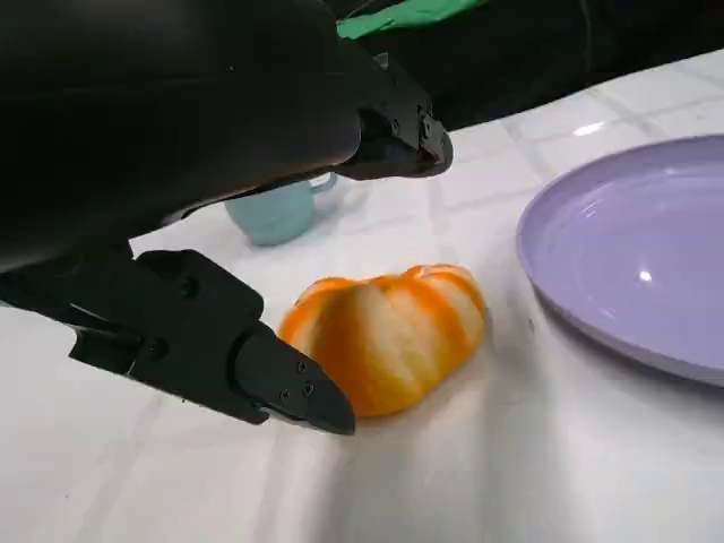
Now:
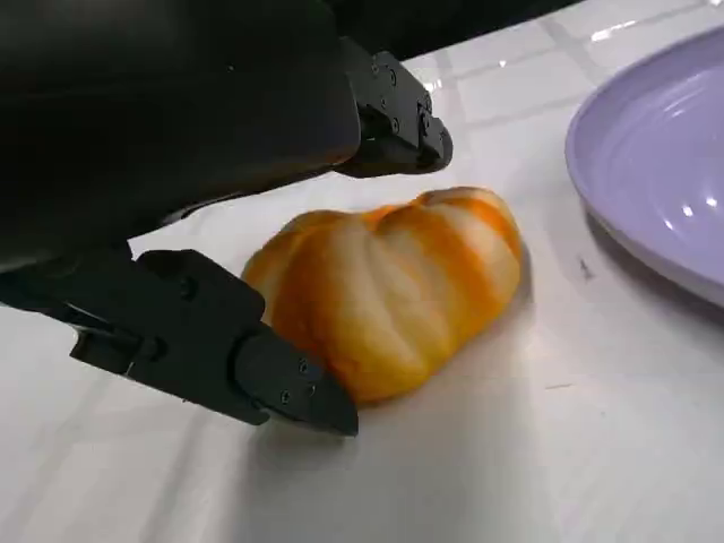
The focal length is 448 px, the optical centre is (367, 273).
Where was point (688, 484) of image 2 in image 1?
[588, 462]
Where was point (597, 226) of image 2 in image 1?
[538, 294]
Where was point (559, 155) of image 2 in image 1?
[515, 237]
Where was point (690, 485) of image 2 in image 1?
[590, 463]
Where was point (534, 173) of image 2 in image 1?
[496, 250]
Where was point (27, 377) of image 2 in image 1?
[79, 407]
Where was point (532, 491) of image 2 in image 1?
[491, 472]
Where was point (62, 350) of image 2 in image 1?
[108, 384]
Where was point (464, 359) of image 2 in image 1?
[444, 387]
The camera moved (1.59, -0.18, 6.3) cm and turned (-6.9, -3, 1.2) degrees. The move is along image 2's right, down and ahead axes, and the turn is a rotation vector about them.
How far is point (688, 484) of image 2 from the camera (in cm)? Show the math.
Same point in image 1: (588, 462)
Lens distortion: small
Corrected for the turn = (588, 462) rotated by (6.9, 3, -1.2) degrees = (611, 401)
Shift in y = 401 - 484 = -83 px
Pixels from centre = 401 - 273 = 128 px
Depth = (focal length * move down - pixels from centre * move ahead) / shift = (448 * (-0.18) - 128 * 6.3) / (-83) = (-80.64 - 806.4) / (-83) = -887.04 / (-83) = 10.7 cm
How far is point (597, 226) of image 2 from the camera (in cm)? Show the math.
Same point in image 1: (538, 294)
Lens distortion: small
Corrected for the turn = (538, 294) rotated by (6.9, 3, -1.2) degrees = (566, 236)
Shift in x = 566 - 597 = -31 px
Pixels from centre = 566 - 367 = 199 px
Depth = (focal length * move right - pixels from centre * move ahead) / shift = (448 * 1.59 - 199 * 6.3) / (-31) = (712.32 - 1253.7) / (-31) = -541.38 / (-31) = 17.5 cm
